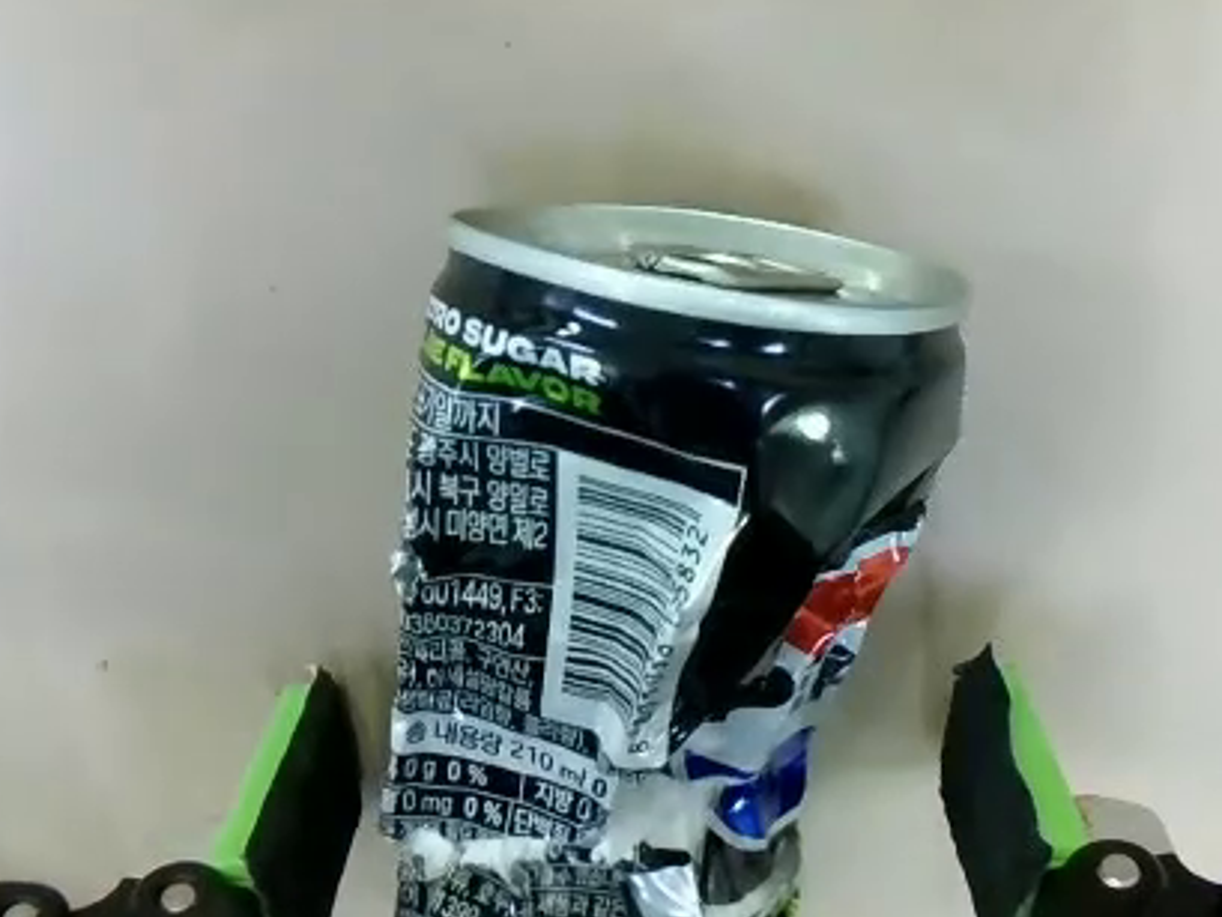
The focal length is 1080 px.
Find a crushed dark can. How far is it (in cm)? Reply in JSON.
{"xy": [682, 434], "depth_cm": 9.4}
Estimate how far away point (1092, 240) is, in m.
0.127
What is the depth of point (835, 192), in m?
0.126
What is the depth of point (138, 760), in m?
0.148
